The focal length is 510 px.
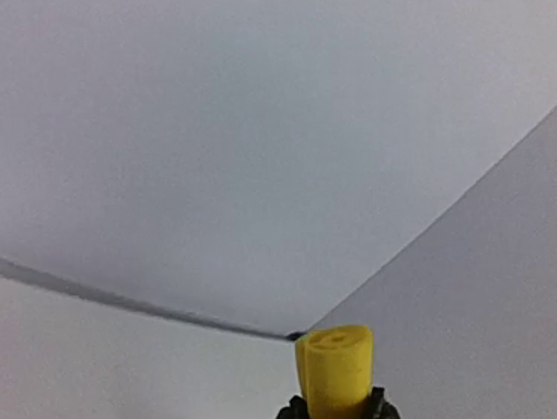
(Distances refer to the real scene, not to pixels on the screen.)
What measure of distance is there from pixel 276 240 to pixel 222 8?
40.9 centimetres

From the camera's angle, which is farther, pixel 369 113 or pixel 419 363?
pixel 419 363

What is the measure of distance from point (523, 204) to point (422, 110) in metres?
0.276

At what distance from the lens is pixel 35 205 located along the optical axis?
0.581 metres

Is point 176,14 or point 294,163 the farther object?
point 294,163

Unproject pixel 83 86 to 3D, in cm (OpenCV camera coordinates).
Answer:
(-20.9, -12.5, 50.9)

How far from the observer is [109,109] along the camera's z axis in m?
0.541

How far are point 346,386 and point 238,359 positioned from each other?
0.918 meters

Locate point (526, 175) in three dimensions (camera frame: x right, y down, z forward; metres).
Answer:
(0.453, -0.057, 0.863)

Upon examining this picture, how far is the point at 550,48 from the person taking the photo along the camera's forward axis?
804 mm

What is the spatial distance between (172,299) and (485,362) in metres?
0.535

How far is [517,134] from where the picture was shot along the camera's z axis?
3.062 feet

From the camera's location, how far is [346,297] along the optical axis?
1.007 m

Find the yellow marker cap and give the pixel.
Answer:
(334, 391)

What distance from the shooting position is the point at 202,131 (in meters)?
0.620

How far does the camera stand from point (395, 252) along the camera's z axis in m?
0.988

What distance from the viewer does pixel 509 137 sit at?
3.049 ft

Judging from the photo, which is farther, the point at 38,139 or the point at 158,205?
the point at 158,205
